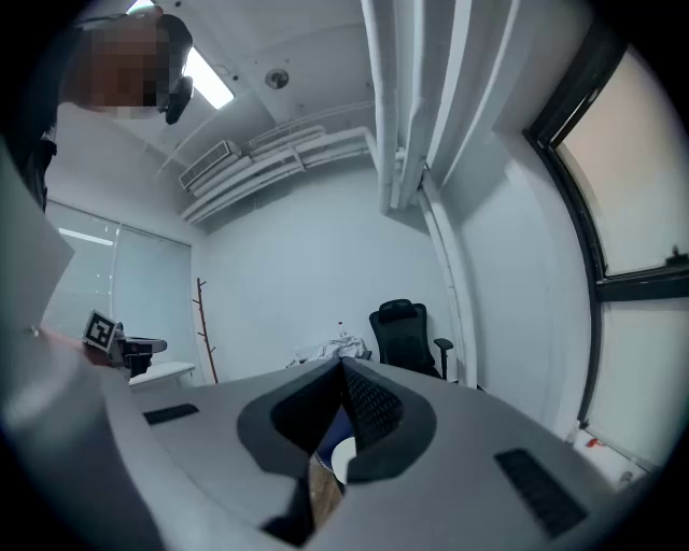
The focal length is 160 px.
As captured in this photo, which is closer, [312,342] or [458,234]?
[458,234]

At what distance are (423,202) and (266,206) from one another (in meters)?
1.82

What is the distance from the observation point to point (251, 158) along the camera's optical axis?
136.1 cm

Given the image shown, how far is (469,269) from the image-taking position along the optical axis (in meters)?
1.11

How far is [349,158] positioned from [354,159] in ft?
0.24

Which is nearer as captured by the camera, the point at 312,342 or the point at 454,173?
the point at 454,173

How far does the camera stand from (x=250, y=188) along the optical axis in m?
1.63

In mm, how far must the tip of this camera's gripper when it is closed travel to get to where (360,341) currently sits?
1108

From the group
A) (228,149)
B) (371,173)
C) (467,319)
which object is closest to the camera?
(467,319)

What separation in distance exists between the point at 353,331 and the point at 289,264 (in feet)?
3.23

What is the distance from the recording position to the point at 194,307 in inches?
71.42

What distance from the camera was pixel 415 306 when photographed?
1340mm

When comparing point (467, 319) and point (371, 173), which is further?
point (371, 173)

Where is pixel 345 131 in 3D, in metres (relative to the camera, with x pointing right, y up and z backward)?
(0.006, 1.400, -1.245)

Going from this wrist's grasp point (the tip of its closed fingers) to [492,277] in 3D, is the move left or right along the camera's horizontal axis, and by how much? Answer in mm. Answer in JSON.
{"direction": "right", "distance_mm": 981}

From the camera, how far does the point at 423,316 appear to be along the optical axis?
1296mm

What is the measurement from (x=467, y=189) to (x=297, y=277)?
1674 millimetres

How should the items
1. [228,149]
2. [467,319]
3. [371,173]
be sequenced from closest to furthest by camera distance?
[467,319], [228,149], [371,173]

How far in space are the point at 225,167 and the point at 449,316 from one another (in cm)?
280.9

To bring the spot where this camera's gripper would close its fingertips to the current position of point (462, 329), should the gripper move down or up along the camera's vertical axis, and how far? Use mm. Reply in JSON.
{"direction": "down", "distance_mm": 311}

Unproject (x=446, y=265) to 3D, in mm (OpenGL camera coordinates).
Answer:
(776, 97, -1118)

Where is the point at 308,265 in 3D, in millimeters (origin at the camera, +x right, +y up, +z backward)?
(-377, 133, -1674)

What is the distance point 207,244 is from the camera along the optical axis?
2012 millimetres

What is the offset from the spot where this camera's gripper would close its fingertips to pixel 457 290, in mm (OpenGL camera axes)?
(783, -30, -881)

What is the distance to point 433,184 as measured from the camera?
1046 mm

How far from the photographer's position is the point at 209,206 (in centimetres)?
162.0

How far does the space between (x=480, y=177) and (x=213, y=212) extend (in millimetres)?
2760
